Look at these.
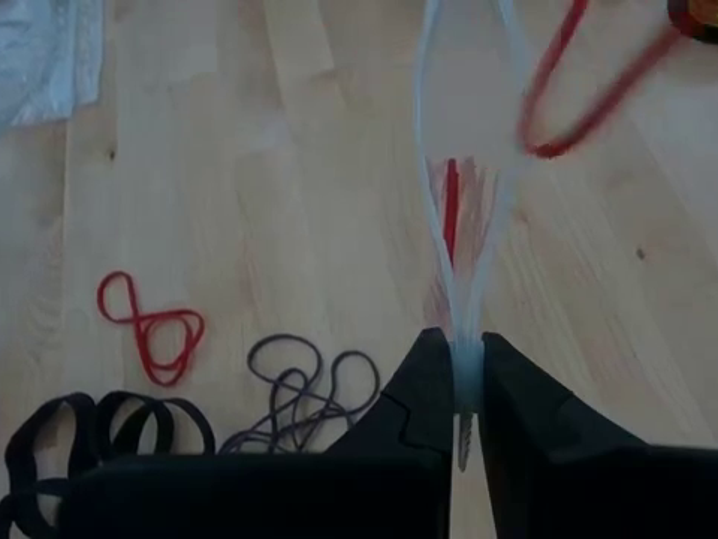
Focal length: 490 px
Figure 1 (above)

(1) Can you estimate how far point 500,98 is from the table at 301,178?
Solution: The distance of the table at 301,178 from point 500,98 is about 0.142 metres.
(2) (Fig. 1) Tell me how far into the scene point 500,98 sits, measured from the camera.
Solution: The range from the camera to point 500,98 is 0.314 metres.
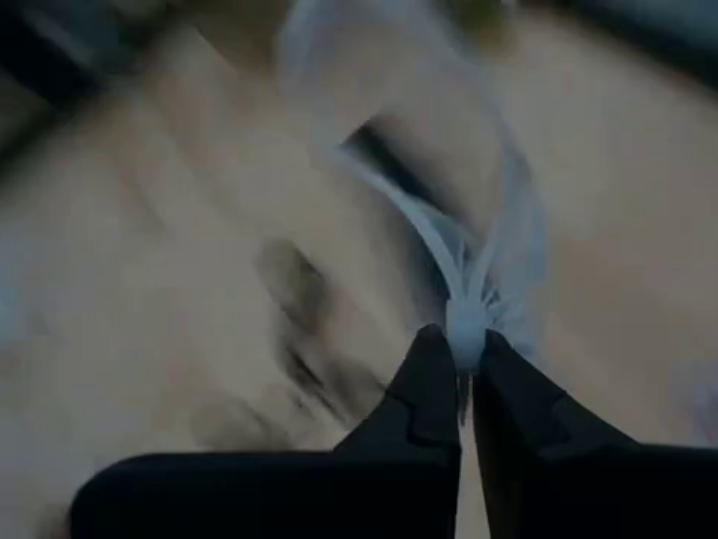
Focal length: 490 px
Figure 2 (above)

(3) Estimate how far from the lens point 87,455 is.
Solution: From the viewpoint of this photo, point 87,455 is 0.358 metres away.
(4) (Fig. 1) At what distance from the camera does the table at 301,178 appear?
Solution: From where the picture was taken, the table at 301,178 is about 0.329 metres away.
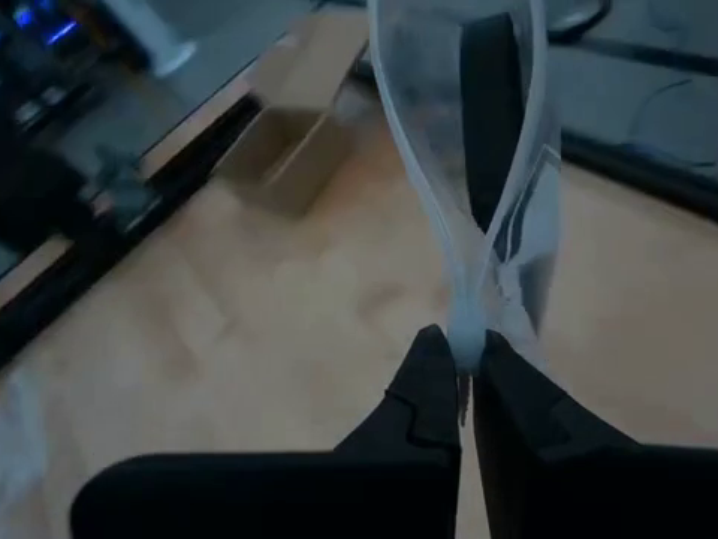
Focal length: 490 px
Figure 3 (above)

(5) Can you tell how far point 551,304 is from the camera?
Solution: In camera coordinates, point 551,304 has a depth of 0.328 metres.
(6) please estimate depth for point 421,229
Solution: The camera sees point 421,229 at a depth of 0.426 metres.
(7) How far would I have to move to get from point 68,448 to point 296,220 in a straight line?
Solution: The real-world distance between point 68,448 and point 296,220 is approximately 0.300 metres.
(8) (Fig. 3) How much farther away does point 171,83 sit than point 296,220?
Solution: How much farther point 171,83 is than point 296,220 from the camera: 2.396 metres.
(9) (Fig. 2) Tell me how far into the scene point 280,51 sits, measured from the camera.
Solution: The estimated depth of point 280,51 from the camera is 0.452 metres.
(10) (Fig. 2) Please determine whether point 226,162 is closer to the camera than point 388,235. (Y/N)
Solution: N
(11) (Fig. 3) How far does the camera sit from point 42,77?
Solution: The camera depth at point 42,77 is 3.172 metres.
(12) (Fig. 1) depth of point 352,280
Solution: The z-distance from the camera to point 352,280 is 0.292 metres.
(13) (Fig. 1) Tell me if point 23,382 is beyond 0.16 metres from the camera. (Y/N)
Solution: Y
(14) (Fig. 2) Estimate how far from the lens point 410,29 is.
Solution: Point 410,29 is at a depth of 0.404 metres.
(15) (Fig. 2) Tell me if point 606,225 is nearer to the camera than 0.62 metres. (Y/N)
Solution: Y
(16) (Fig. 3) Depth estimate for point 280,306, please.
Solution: From where the picture was taken, point 280,306 is about 0.452 metres away.
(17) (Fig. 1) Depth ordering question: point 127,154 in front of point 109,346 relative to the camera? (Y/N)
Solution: N
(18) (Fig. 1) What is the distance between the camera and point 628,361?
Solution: Seen from the camera, point 628,361 lies at a depth of 0.237 metres.
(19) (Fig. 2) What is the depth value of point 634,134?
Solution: Seen from the camera, point 634,134 lies at a depth of 0.287 metres.
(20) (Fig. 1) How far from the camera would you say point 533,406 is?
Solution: The distance between the lens and point 533,406 is 0.066 metres.
